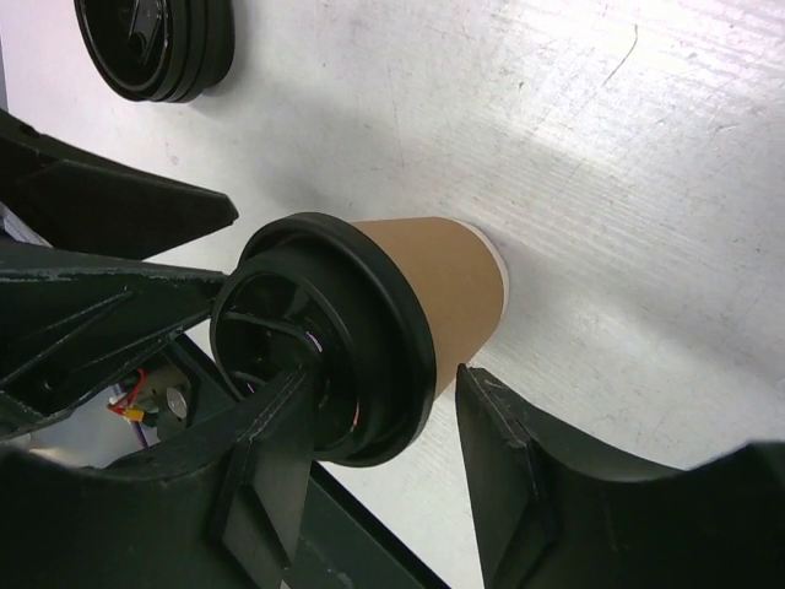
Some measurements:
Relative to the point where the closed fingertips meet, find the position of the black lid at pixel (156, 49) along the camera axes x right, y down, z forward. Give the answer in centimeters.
[-12.7, -15.4, 11.7]

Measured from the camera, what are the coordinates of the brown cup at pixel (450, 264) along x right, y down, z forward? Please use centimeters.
[2.2, -1.0, 17.3]

